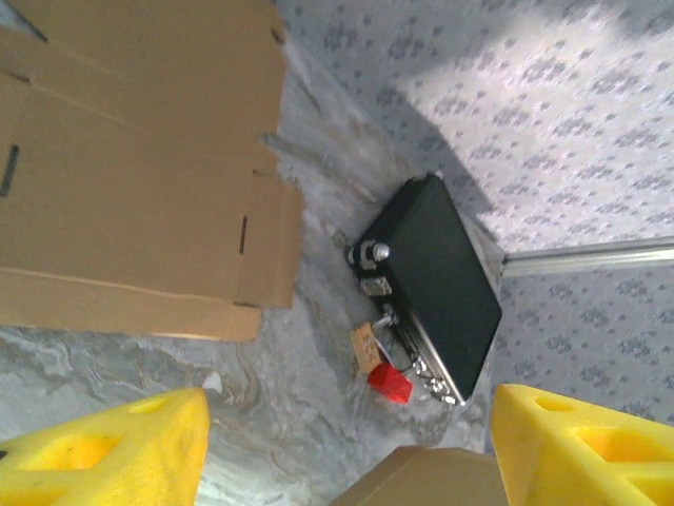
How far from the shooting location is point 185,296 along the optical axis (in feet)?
1.24

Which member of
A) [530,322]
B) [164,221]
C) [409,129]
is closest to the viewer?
[164,221]

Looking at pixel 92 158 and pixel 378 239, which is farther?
pixel 378 239

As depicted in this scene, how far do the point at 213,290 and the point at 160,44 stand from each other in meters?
0.24

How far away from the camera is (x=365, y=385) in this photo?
55.3cm

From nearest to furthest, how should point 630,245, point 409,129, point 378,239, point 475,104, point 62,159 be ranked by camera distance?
point 62,159 < point 378,239 < point 475,104 < point 409,129 < point 630,245

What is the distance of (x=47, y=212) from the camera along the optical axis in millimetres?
309

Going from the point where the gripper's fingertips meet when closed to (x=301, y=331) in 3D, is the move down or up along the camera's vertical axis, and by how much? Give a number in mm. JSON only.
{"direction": "down", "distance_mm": 56}

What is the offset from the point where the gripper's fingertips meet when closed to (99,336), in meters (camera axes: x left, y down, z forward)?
(0.198, 0.032, 0.239)

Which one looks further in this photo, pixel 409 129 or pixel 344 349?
pixel 409 129

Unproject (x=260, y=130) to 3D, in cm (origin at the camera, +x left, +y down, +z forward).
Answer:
(9.1, -13.8, 46.1)

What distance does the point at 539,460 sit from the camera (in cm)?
7.1

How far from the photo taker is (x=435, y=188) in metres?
0.61

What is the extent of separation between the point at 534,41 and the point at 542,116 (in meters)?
0.13

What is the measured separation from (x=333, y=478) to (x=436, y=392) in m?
0.21

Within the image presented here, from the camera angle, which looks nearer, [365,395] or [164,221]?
[164,221]

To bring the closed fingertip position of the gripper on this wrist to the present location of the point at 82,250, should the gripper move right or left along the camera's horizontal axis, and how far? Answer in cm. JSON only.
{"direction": "left", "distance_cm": 20.4}

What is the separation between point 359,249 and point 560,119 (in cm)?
34.1

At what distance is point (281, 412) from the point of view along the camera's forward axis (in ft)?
1.48

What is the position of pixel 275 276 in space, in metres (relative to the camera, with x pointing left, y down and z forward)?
(0.073, 0.025, 0.451)

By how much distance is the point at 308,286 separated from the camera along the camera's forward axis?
0.50 meters

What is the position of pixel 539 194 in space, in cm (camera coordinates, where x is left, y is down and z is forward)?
(-35.5, -10.6, 73.8)

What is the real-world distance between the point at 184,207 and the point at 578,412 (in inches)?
14.66

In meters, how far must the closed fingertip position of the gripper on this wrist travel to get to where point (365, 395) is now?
0.48

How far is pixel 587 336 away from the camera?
80.9 cm

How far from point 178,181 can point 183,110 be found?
0.236ft

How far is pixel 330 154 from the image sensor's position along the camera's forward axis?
55.0 centimetres
